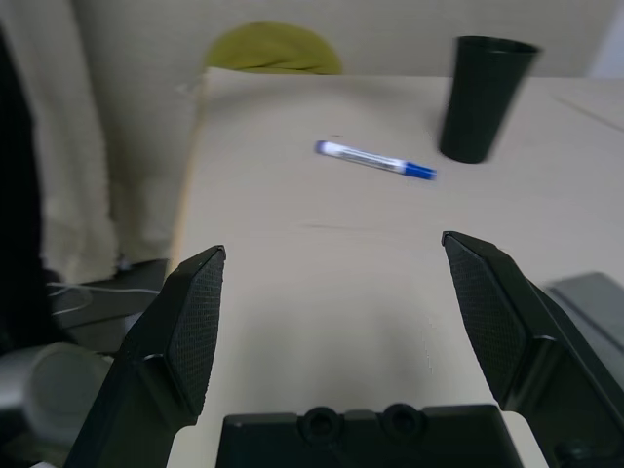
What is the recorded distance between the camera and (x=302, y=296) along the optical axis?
245mm

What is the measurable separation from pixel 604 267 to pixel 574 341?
0.277 metres

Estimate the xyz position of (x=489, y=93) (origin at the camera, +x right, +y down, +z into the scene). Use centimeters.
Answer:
(16.8, -12.8, 34.8)

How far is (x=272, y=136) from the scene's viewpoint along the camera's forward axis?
0.421 metres

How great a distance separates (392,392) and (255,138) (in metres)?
0.300

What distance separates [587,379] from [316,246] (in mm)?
220

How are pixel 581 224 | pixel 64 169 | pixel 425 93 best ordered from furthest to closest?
pixel 64 169, pixel 425 93, pixel 581 224

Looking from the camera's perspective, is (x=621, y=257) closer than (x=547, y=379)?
No

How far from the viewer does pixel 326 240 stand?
289 millimetres

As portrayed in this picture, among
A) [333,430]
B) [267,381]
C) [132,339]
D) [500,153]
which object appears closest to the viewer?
[333,430]

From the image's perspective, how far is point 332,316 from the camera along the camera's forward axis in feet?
0.767

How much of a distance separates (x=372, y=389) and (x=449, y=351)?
0.055m

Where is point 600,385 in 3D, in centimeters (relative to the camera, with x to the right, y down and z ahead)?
(5.1, 2.6, 6.5)

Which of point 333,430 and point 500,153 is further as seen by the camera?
point 500,153

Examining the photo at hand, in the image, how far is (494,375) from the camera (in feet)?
0.299

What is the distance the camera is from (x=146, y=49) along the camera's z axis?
0.848m

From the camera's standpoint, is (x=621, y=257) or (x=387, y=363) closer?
(x=387, y=363)

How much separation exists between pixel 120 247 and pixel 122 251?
0.052 feet

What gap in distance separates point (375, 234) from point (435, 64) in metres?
0.853

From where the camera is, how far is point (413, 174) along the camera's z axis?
370 millimetres

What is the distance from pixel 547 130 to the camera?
50.3cm

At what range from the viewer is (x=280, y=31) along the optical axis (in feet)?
2.856

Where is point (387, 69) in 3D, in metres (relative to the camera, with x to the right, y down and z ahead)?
(0.205, -0.413, 0.966)
